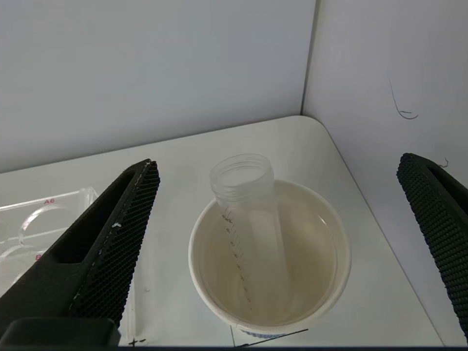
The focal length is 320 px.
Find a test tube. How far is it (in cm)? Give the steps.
Pixel: (254, 196)
Edge pixels: (229, 243), (281, 235)
Size in the image = √((281 − 229)² + (243 − 235)²) = 53 px
True size ≈ 2.8 cm
Depth = focal length × true size / size in the image = 320 × 2.8 / 53 = 16.9 cm
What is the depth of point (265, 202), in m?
0.172
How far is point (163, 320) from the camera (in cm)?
22.0
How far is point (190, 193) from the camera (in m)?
0.280
